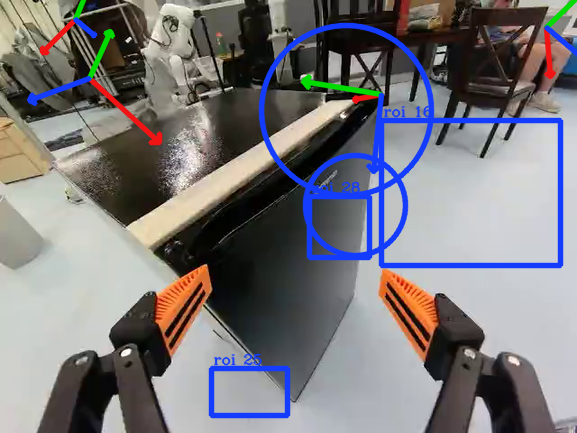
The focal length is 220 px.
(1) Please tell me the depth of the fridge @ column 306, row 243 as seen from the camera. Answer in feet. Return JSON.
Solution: {"value_ft": 1.2}
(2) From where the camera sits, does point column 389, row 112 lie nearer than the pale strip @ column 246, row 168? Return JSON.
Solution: {"value": false}
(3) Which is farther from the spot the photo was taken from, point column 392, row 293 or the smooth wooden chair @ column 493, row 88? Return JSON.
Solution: {"value": "smooth wooden chair @ column 493, row 88"}
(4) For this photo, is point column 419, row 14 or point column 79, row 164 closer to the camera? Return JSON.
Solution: {"value": "point column 79, row 164"}
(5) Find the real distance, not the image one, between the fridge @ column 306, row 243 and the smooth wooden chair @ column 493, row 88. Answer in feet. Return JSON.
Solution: {"value_ft": 6.6}
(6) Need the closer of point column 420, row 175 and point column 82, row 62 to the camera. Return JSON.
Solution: {"value": "point column 420, row 175"}
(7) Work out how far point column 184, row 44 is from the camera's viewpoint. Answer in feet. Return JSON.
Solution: {"value_ft": 6.4}
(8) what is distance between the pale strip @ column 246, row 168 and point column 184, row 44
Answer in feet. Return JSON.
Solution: {"value_ft": 8.3}
